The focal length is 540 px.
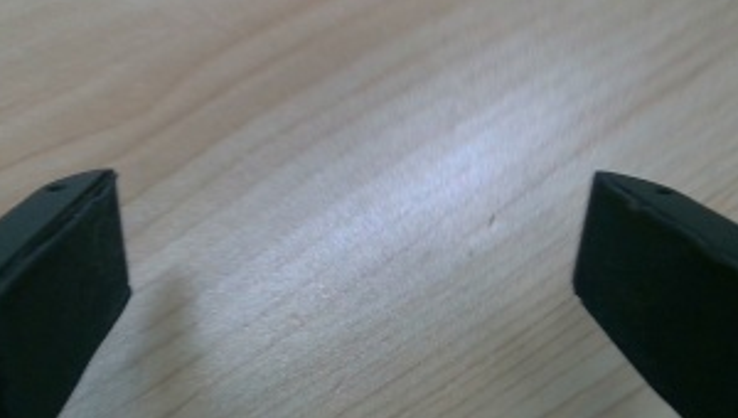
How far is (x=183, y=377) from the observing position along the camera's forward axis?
10.5cm

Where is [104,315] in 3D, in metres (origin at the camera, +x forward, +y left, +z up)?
(0.082, 0.043, -0.017)

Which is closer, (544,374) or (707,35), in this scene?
(544,374)

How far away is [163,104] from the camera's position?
0.426 ft

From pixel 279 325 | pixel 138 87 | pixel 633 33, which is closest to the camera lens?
pixel 279 325

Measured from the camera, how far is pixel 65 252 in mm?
71

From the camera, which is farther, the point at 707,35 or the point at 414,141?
the point at 707,35

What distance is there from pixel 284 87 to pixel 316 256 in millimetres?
46

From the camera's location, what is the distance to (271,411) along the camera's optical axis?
10.4 cm

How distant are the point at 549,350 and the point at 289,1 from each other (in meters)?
0.111

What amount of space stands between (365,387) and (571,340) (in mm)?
45

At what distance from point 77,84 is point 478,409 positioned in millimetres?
122

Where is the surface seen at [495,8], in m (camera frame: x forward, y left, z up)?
(0.153, -0.035, 0.056)

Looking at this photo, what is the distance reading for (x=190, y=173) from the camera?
0.123m

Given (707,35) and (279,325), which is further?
(707,35)

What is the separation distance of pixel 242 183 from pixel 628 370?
0.301 ft

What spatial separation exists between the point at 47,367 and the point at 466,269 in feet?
0.274

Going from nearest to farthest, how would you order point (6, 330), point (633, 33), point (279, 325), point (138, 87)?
point (6, 330), point (279, 325), point (138, 87), point (633, 33)

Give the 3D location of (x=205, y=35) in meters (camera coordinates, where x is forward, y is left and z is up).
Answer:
(0.140, 0.044, 0.047)

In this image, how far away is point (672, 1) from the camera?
0.524 feet

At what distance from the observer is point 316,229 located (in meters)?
0.120

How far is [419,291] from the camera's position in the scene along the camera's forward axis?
11.7 centimetres

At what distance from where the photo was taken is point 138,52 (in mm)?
136
